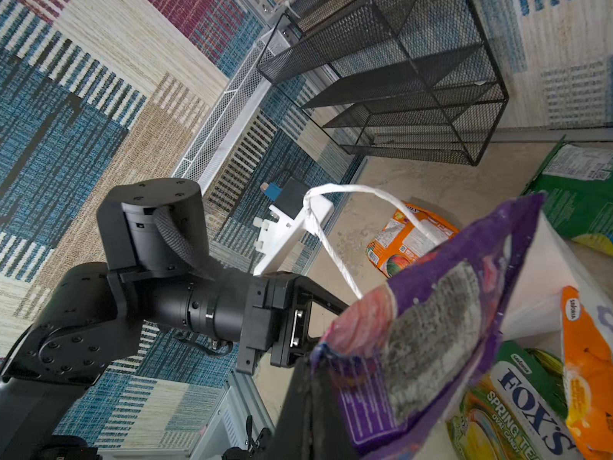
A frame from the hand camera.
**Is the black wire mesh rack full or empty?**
The mesh rack looks empty.

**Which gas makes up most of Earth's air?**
Nitrogen

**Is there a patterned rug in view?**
Yes, a multicoloured patterned rug is in view.

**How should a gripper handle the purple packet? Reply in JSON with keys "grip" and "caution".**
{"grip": "pinch an edge gently but firmly", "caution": "avoid squeezing hard enough to tear the thin wrapper"}

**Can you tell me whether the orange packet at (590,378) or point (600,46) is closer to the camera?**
orange packet at (590,378)

